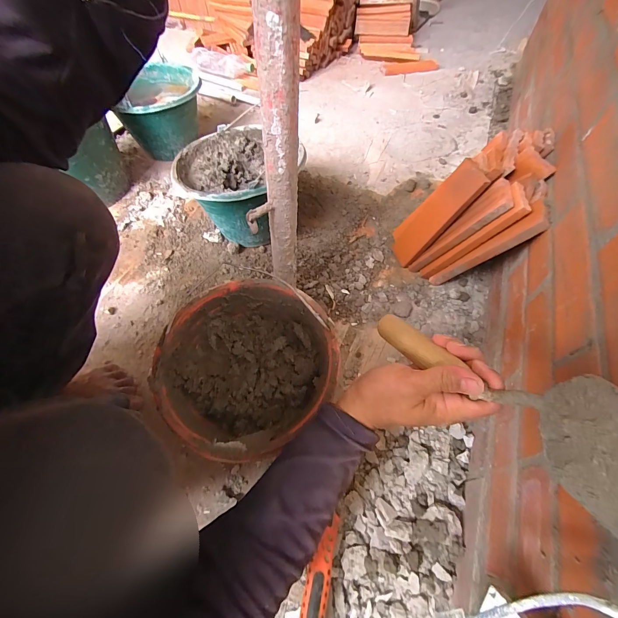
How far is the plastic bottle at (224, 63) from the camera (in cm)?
119.9
